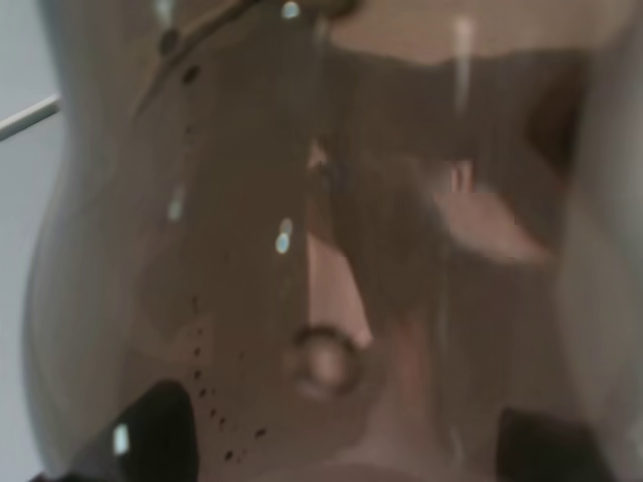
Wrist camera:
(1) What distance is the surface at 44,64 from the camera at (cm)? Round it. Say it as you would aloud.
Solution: Thirty centimetres.
